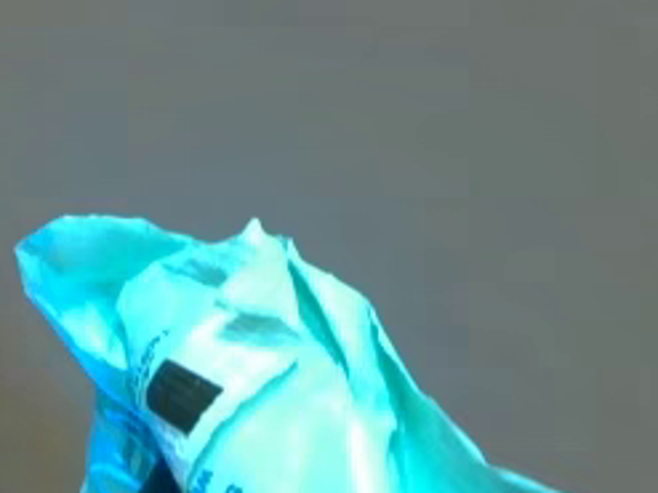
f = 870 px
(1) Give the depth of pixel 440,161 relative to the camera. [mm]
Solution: 193 millimeters
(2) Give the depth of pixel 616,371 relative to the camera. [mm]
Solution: 202 millimeters
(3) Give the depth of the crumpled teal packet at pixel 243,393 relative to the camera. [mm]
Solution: 78 millimeters
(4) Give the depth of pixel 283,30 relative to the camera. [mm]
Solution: 190 millimeters
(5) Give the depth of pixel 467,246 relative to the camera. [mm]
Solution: 198 millimeters
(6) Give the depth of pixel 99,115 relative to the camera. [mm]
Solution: 201 millimeters
